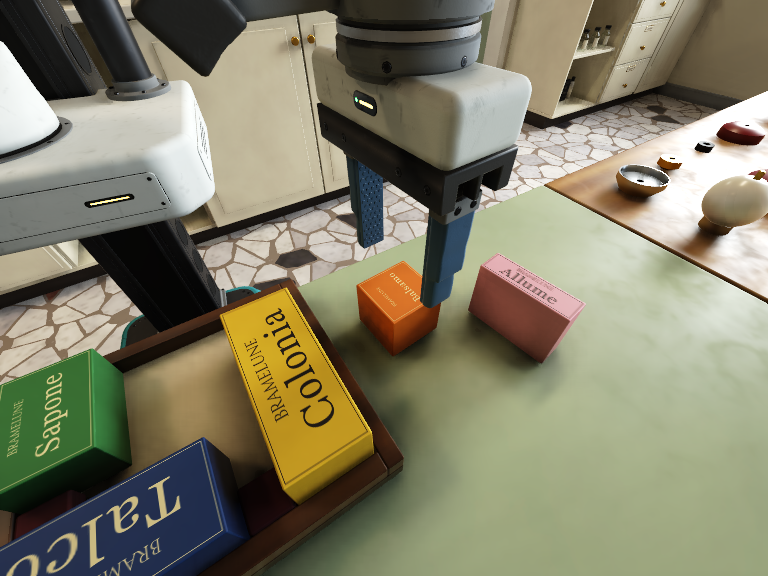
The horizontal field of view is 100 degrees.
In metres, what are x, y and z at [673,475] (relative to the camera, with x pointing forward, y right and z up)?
(0.211, 0.188, -0.122)

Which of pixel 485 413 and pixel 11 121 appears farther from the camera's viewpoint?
pixel 11 121

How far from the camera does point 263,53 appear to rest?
1192 millimetres

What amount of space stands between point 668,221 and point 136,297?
1.01 metres

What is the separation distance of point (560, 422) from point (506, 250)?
0.626ft

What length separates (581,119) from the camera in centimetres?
262.6

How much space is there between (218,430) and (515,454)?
0.20 metres

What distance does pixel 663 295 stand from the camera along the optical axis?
0.32 meters

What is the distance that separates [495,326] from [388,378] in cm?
10.6

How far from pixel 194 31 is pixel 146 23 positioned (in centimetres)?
1.2

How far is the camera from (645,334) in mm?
286

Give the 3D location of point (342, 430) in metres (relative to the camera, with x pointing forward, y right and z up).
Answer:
(0.176, -0.022, -0.077)

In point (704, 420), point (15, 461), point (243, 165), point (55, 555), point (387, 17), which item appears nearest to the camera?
point (387, 17)

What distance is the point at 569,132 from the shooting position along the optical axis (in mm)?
2452

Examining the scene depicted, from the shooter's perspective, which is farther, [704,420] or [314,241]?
[314,241]

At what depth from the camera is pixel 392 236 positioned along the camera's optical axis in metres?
1.61

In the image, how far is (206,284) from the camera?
84.1cm

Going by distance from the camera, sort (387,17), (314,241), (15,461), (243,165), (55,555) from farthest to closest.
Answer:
1. (314,241)
2. (243,165)
3. (15,461)
4. (55,555)
5. (387,17)

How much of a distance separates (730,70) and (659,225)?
3.70m

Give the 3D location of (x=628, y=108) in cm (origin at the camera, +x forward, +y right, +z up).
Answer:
(278.7, 209.5, 153.8)

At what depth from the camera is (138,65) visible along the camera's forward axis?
0.48 m

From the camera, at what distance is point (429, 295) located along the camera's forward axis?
208 millimetres

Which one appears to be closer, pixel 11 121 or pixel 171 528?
pixel 171 528
